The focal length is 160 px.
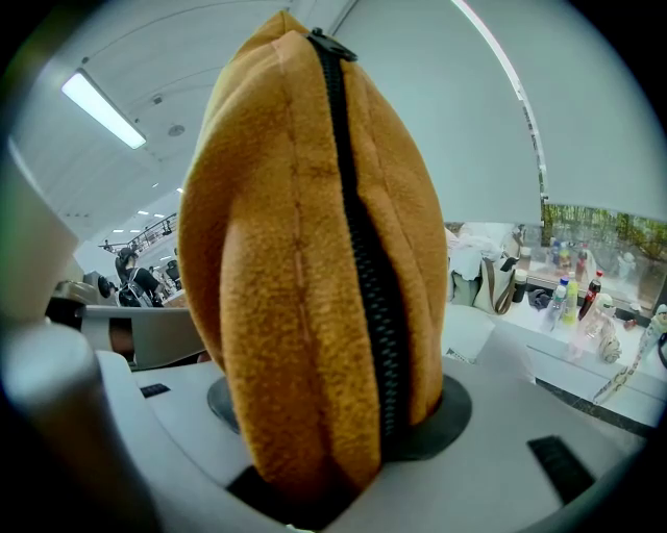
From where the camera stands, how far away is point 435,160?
68.8cm

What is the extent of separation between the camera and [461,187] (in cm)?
64.0

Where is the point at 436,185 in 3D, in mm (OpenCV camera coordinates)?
(574, -476, 756)

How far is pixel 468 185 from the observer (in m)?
0.601

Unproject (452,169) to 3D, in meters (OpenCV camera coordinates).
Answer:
(0.609, -0.520, 0.630)

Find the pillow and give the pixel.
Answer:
[302, 260]

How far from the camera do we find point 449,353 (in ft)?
1.607

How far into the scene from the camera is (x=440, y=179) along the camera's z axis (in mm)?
718

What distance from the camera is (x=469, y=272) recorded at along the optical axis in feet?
1.955

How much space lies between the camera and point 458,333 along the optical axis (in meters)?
0.549

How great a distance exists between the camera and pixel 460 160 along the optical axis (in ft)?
1.885
